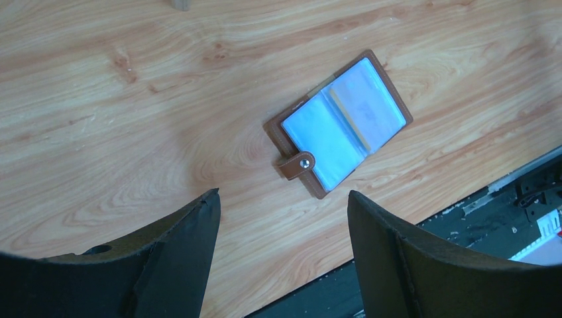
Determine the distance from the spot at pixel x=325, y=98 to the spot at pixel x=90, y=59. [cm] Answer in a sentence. I get 22.9 centimetres.
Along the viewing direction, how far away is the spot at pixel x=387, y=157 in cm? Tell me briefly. 35.5 centimetres or so.
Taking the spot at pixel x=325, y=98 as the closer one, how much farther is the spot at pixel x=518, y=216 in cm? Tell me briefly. Around 10.5 centimetres, I think.
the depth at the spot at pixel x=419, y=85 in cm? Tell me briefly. About 36.3 centimetres.
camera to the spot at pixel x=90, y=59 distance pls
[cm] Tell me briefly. Approximately 25.7 centimetres.
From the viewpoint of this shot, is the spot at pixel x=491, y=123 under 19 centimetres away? no
